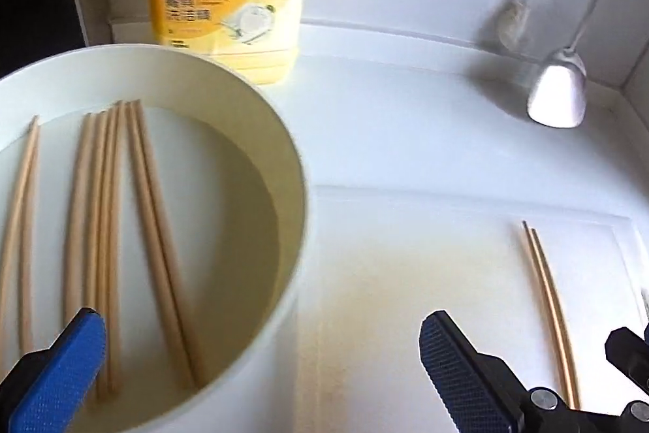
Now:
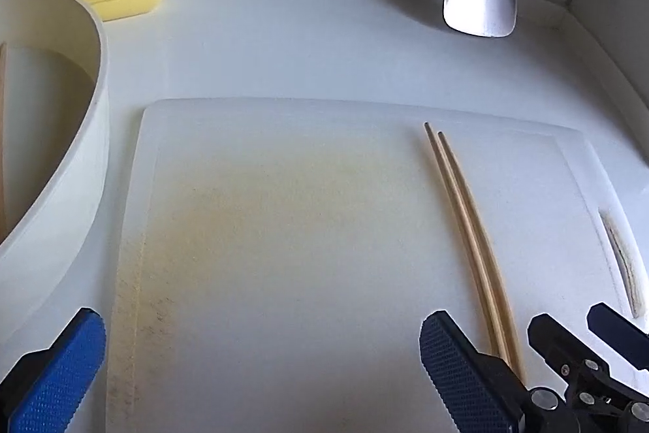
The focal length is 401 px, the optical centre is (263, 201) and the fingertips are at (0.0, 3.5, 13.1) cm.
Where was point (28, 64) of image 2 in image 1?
[170, 127]
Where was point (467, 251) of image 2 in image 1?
[550, 324]
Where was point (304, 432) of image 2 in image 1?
out of view
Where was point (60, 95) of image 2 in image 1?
[217, 168]
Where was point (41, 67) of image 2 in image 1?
[186, 132]
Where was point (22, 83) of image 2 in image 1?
[169, 146]
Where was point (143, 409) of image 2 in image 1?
out of view
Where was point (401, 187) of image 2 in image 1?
[506, 274]
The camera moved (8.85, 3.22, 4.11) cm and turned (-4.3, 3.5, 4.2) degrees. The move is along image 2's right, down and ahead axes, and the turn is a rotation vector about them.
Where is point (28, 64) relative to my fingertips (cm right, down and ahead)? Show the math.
Match in image 1: (170, 127)
Lens distortion: too large to triangulate
Estimated depth ≈ 26.4 cm
Right of the camera ≈ -18.6 cm
Down from the camera ≈ -10.8 cm
From the fingertips = (right, down, depth) - fingertips = (-18.6, -10.8, 26.4) - (0.0, 3.5, 13.1) = (-18.6, -14.3, 13.3) cm
Between the fingers? no
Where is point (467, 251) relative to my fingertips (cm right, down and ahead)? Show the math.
Match in image 1: (550, 324)
Lens distortion: too large to triangulate
Estimated depth ≈ 21.5 cm
Right of the camera ≈ 12.1 cm
Down from the camera ≈ 3.0 cm
From the fingertips = (right, down, depth) - fingertips = (12.1, 3.0, 21.5) - (0.0, 3.5, 13.1) = (12.1, -0.5, 8.4) cm
Between the fingers? no
